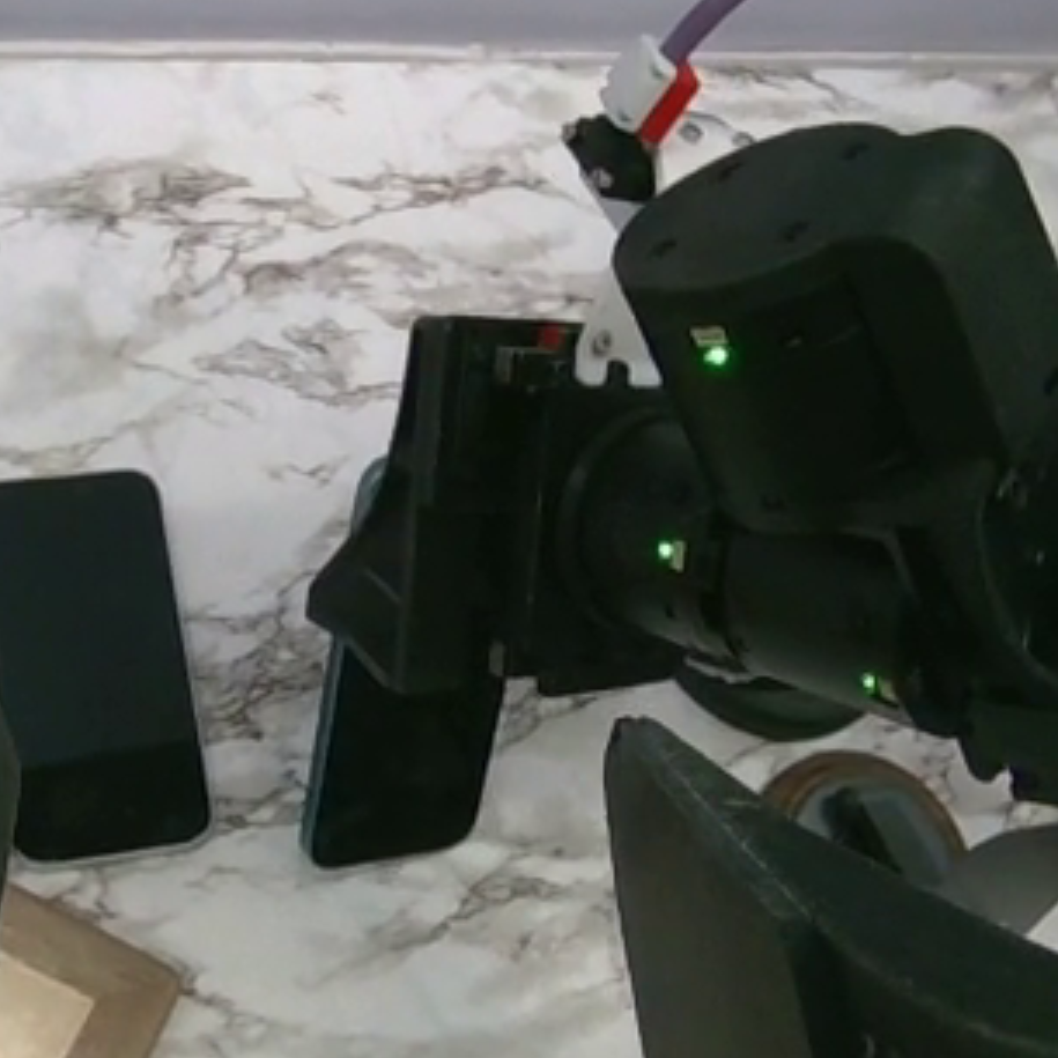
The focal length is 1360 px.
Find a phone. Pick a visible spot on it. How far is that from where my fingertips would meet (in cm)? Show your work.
Where the fingertips would meet: at (308, 753), depth ≈ 14.9 cm
Phone: at (74, 563), depth ≈ 50.1 cm
Forward = object depth − fingertip depth = 50.1 − 14.9 = 35.2 cm
Right of the fingertips ≈ -10.1 cm
Down from the fingertips ≈ -2.5 cm
Distance = √(forward² + right² + down²) = √(35.2² + (-10.1)² + (-2.5)²) = 36.7 cm
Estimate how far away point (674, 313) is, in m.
0.247
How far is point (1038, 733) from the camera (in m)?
0.246
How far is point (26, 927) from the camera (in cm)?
43.0
